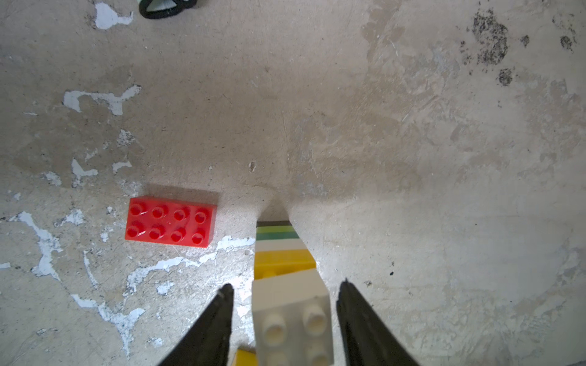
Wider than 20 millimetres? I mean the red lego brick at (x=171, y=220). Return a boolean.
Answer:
true
